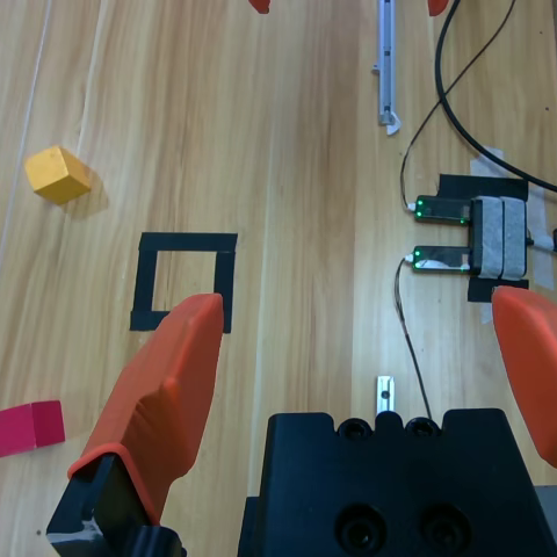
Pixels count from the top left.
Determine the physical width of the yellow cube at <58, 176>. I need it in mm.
54mm
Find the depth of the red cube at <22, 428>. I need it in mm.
398mm
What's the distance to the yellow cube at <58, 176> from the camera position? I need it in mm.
451mm
